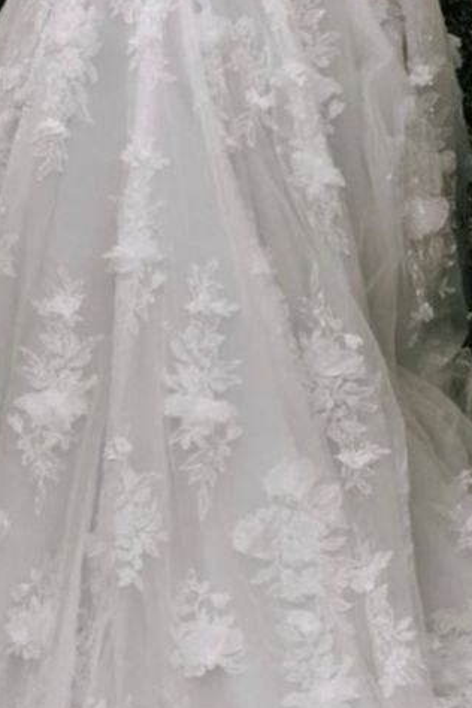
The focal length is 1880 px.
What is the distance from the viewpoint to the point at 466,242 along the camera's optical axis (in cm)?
425

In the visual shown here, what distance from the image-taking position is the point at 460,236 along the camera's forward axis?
424 centimetres

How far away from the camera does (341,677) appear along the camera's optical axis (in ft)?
10.7

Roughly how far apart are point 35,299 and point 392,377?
0.80m

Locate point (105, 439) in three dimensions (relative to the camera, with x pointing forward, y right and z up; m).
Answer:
(3.45, -0.24, -0.16)

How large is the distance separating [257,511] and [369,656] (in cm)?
32

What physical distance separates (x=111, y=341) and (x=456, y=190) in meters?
1.06

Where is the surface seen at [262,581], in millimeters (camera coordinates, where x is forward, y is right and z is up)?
(3318, 46, -402)

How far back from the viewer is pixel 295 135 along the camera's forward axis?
360 cm

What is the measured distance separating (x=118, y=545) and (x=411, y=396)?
2.80ft

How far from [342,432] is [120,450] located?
42 centimetres

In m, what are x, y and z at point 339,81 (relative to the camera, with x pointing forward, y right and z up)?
(3.74, 0.21, 0.54)

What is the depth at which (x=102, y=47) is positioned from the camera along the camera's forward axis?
11.9 ft

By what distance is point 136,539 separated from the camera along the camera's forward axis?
333 cm

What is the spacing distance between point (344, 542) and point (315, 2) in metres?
1.09

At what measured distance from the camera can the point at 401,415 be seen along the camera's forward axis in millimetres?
3612

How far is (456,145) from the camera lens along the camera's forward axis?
415 centimetres

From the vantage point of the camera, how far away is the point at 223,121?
3547 mm
